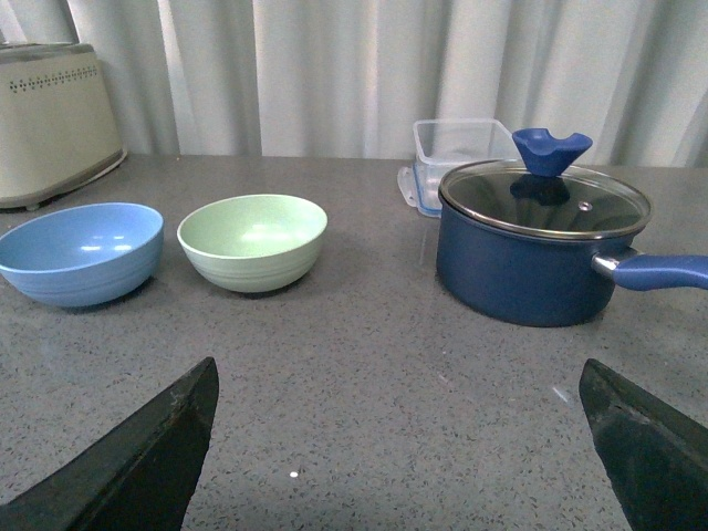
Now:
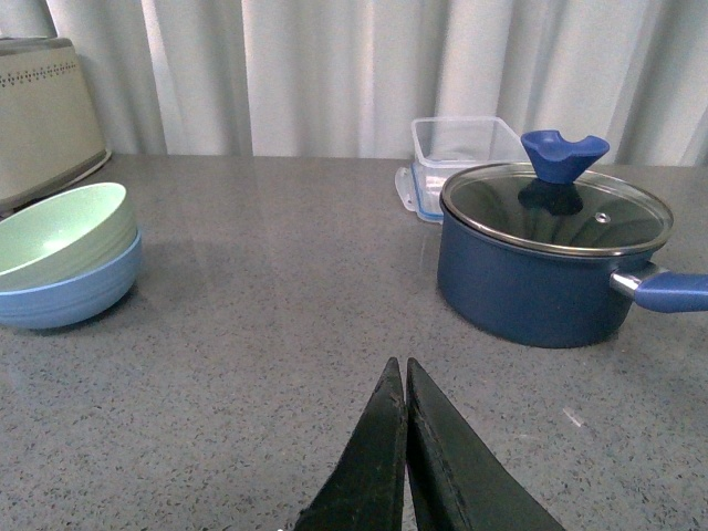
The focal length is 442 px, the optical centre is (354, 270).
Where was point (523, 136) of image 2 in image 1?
[515, 133]
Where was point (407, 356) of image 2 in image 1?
[408, 333]
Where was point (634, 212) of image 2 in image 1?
[615, 202]
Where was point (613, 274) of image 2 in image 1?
[594, 257]
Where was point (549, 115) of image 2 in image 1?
[545, 118]
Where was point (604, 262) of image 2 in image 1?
[587, 245]
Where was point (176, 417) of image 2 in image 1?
hidden
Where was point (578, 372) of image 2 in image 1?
[563, 347]
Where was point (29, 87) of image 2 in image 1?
[53, 91]
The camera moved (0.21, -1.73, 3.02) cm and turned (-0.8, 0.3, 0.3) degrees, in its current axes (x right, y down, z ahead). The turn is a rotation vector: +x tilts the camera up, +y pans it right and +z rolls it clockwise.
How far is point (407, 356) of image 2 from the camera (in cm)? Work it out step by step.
In image 1: (408, 333)
Lens distortion: small
Without the rotation = (408, 333) rotated by (0.8, -0.3, -0.3) degrees = (406, 326)
Disparity in y = 326 - 356 = -30 px
Pixels from centre = 326 - 270 = 56 px
Depth = (focal length · move down - pixels from centre · move ahead) / disparity = (442 · (-1.73) - 56 · 3.02) / (-30) = (-764.66 - 169.12) / (-30) = -933.78 / (-30) = 31.1 cm
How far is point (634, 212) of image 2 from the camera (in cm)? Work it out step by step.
In image 1: (615, 202)
Lens distortion: small
Without the rotation = (615, 202) rotated by (0.8, -0.3, -0.3) degrees = (612, 195)
Disparity in x = 612 - 634 = -22 px
Pixels from centre = 612 - 354 = 258 px
Depth = (focal length · move right - pixels from centre · move ahead) / disparity = (442 · 0.21 - 258 · 3.02) / (-22) = (92.82 - 779.16) / (-22) = -686.34 / (-22) = 31.2 cm
